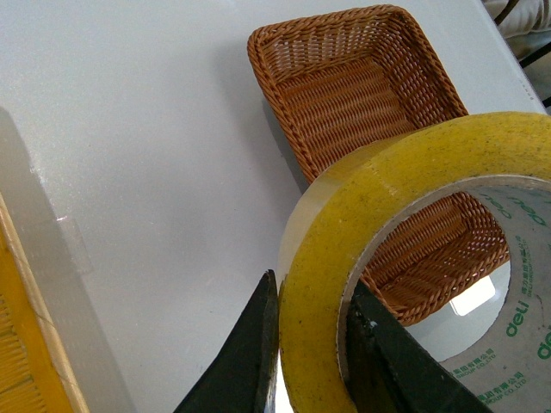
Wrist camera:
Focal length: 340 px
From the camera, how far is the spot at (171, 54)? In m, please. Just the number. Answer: 0.42
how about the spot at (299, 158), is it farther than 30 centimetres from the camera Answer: Yes.
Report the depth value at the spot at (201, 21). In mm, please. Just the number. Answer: 450
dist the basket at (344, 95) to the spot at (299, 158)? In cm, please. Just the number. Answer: 16
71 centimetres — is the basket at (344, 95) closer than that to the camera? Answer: Yes.
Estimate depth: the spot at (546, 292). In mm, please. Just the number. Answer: 118
